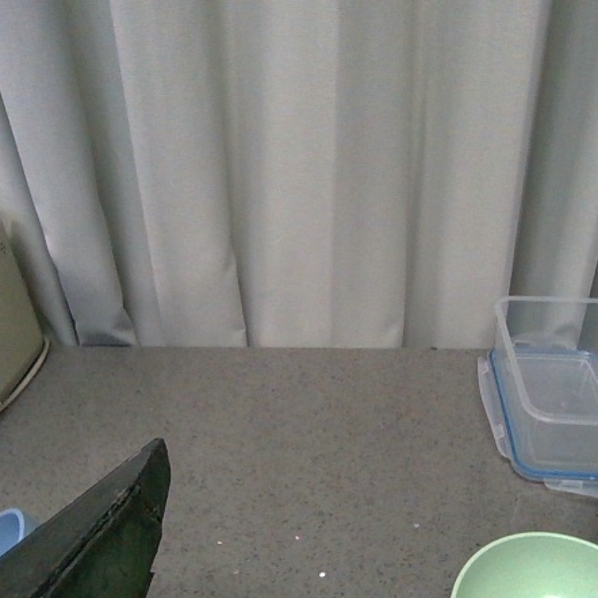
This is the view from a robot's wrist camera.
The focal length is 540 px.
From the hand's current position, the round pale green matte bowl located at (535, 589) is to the right.
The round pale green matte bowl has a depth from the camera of 0.354 metres.
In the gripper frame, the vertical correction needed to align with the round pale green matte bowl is 0.256 metres down.
